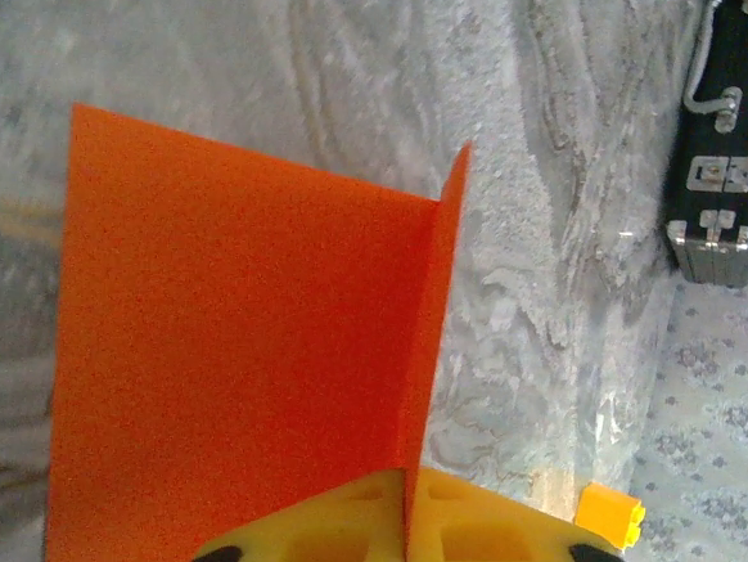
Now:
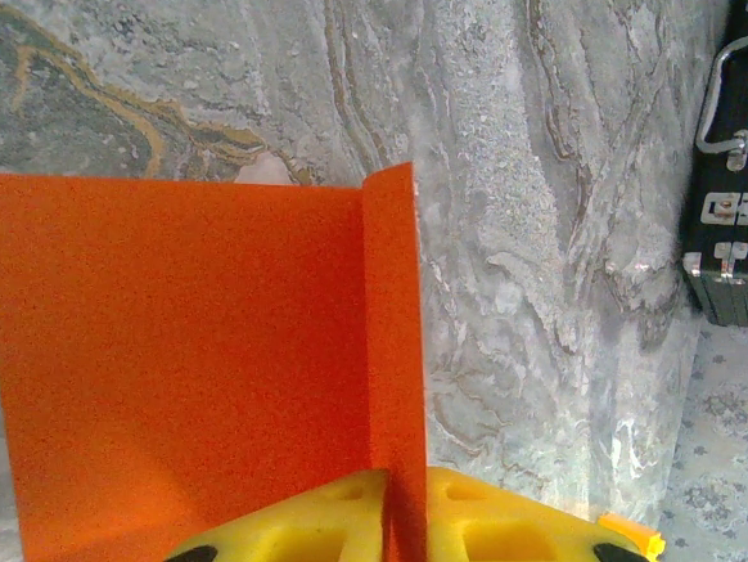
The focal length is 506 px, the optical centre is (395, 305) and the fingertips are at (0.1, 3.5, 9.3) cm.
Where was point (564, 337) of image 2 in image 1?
[556, 335]
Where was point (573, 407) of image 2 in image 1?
[563, 399]
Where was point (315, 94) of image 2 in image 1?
[284, 144]
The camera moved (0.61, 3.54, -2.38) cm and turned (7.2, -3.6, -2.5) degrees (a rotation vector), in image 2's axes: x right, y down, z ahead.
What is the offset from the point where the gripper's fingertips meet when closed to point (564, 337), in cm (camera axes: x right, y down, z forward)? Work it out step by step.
In image 1: (556, 335)
Lens distortion: small
Corrected for the turn = (556, 335) rotated by (-7.2, 3.6, 2.5) degrees = (592, 409)
Parallax in y = 409 − 337 = 72 px
Pixels from centre = 409 − 305 = 104 px
Depth = (focal length × move down − pixels from centre × move ahead) / parallax = (506 × 3.54 − 104 × (-2.38)) / 72 = (1791.24 − (-247.52)) / 72 = 2038.76 / 72 = 28.3 cm
Right of the camera = (x − centre x) × depth / focal length = (564 − 395) × 28.3 / 506 = 9.5 cm
Down from the camera = (y − centre y) × depth / focal length = (337 − 305) × 28.3 / 506 = 1.8 cm
Offset = (right, down, depth) − fingertips = (9.5, 1.8, 28.3) − (0.1, 3.5, 9.3) = (9.4, -1.7, 19.0) cm
Is that point where the fingertips would close? no
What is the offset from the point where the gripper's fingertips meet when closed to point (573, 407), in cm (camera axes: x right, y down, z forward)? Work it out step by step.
In image 1: (563, 399)
Lens distortion: small
Corrected for the turn = (563, 399) rotated by (-7.2, 3.6, 2.5) degrees = (600, 478)
Parallax in y = 478 − 407 = 71 px
Pixels from centre = 478 − 305 = 173 px
Depth = (focal length × move down − pixels from centre × move ahead) / parallax = (506 × 3.54 − 173 × (-2.38)) / 71 = (1791.24 − (-411.74)) / 71 = 2202.98 / 71 = 31.0 cm
Right of the camera = (x − centre x) × depth / focal length = (573 − 395) × 31.0 / 506 = 10.9 cm
Down from the camera = (y − centre y) × depth / focal length = (407 − 305) × 31.0 / 506 = 6.2 cm
Offset = (right, down, depth) − fingertips = (10.9, 6.2, 31.0) − (0.1, 3.5, 9.3) = (10.8, 2.7, 21.7) cm
Is that point where the fingertips would close? no
